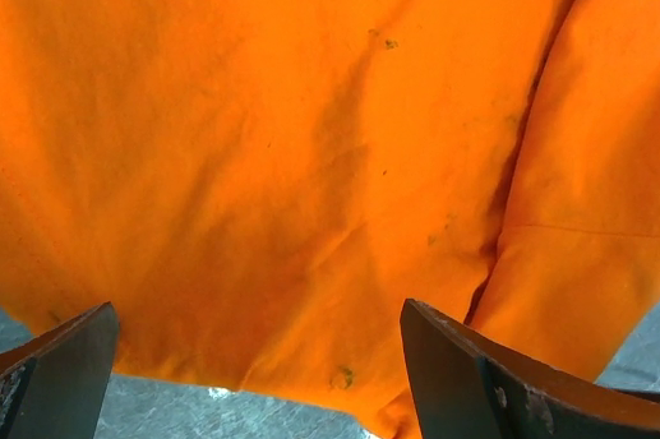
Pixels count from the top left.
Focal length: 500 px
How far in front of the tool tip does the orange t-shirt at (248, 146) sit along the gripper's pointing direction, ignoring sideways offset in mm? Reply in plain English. Approximately 52 mm.
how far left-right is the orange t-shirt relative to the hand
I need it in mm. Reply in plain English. 3 mm to the left, approximately.
